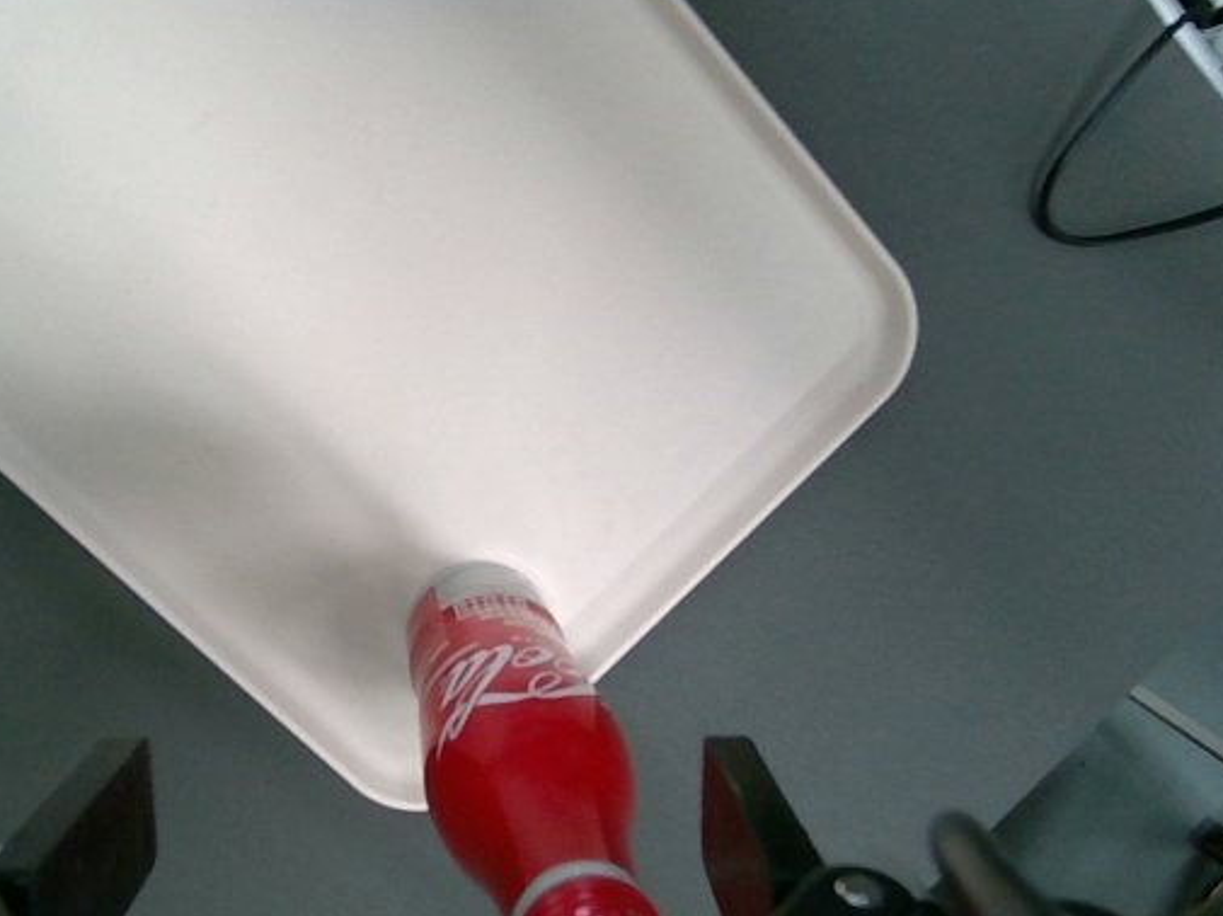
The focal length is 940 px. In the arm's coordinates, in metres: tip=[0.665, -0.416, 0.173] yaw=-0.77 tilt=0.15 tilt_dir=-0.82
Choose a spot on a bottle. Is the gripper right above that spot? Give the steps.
Bottle: at (526, 759)
Where the gripper would land: (378, 523)
Error right in the image ≈ 0.026 m
Error up in the image ≈ -0.024 m
Image right, in the arm's axes = (cos(yaw), sin(yaw)) = (cos(-0.77), sin(-0.77)) = (0.718, -0.696)
Image up, in the arm's axes = (-sin(yaw), cos(yaw)) = (0.696, 0.718)
Move = error right * image right + error up * image up = 0.026 * (0.718, -0.696) + (-0.024) * (0.696, 0.718) = (0.002, -0.035) m
Target = tip + move = (0.665, -0.416) + (0.002, -0.035) = (0.667, -0.451) m
Distance to move = sqrt(0.002^2 + (-0.035)^2) = 0.035 m
Lined up (within 0.02 m)? 0.035 >= 0.02, so no
